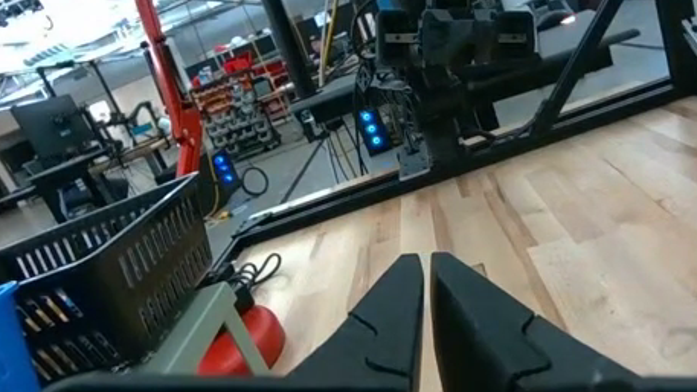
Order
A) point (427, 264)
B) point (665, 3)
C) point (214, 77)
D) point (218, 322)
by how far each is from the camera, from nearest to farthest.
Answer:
point (218, 322) < point (427, 264) < point (665, 3) < point (214, 77)

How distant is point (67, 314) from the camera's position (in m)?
0.212

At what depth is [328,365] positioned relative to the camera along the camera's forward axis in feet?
0.200

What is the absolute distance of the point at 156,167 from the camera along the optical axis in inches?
184.19

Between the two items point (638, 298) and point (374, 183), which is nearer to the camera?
point (638, 298)

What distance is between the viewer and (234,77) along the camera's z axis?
5433 millimetres

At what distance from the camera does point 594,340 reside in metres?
0.332

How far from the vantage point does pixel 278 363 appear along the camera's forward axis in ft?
1.538

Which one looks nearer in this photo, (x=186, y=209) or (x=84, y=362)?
(x=84, y=362)

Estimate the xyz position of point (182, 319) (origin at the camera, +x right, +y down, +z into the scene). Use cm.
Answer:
(-8.2, 6.2, 25.3)

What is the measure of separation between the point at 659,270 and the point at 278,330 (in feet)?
1.138

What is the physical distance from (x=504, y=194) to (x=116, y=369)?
1.648 ft

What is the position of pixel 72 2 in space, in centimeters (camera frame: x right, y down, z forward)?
(-255.8, -180.1, 468.6)

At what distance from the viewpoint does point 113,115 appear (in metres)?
4.815

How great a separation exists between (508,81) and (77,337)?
983mm

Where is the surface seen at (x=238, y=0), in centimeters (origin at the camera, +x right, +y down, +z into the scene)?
(-107.2, -191.8, 487.1)

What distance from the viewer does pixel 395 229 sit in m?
0.648

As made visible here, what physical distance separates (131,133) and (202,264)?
5.036m

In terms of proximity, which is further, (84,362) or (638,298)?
(638,298)

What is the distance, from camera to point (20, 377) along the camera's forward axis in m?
0.192

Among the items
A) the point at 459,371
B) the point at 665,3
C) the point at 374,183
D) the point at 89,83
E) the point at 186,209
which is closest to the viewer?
the point at 459,371

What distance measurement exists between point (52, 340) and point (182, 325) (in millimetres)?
54

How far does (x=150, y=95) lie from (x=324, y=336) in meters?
5.130
